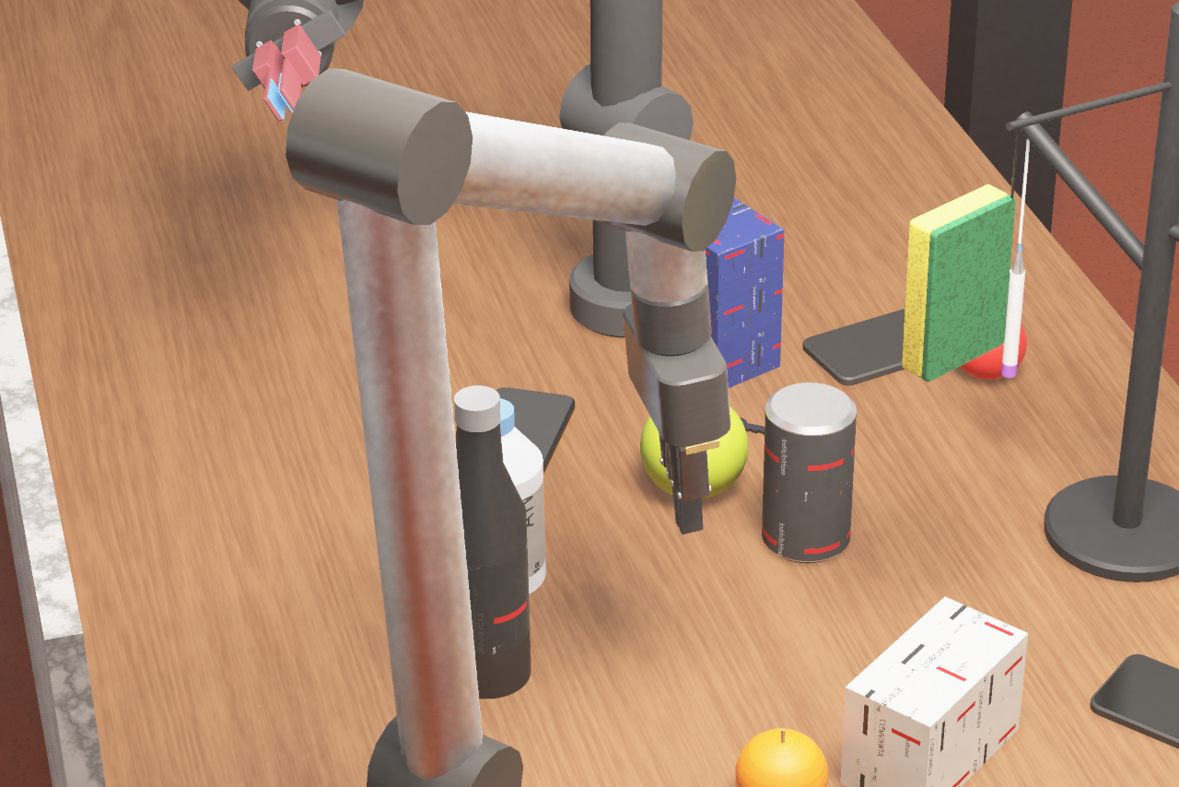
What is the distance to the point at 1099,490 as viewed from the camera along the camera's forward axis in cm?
206.5

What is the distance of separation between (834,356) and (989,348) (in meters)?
0.416

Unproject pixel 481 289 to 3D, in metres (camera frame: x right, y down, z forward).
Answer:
(-0.093, -0.089, 2.347)

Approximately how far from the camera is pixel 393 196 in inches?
53.51

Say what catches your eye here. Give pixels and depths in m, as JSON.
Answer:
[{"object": "can", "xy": [808, 472], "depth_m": 1.967}, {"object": "box", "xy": [934, 701], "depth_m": 1.753}]

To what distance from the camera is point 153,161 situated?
8.353 ft

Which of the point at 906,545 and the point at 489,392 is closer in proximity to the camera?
the point at 489,392

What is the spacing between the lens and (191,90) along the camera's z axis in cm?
266.5

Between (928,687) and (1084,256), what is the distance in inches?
91.79

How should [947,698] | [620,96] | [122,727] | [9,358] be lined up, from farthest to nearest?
1. [620,96]
2. [122,727]
3. [947,698]
4. [9,358]

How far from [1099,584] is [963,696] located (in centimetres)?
27.3

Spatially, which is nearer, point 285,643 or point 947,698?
point 947,698

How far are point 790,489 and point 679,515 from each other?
0.166m

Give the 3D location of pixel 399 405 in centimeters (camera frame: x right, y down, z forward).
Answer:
(-10.2, 0.7, 146.0)

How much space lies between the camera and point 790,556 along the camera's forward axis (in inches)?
79.20

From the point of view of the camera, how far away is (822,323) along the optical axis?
229.5 centimetres

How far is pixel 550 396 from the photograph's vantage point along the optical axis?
219.2 centimetres

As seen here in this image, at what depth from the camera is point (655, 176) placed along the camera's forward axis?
163.3cm
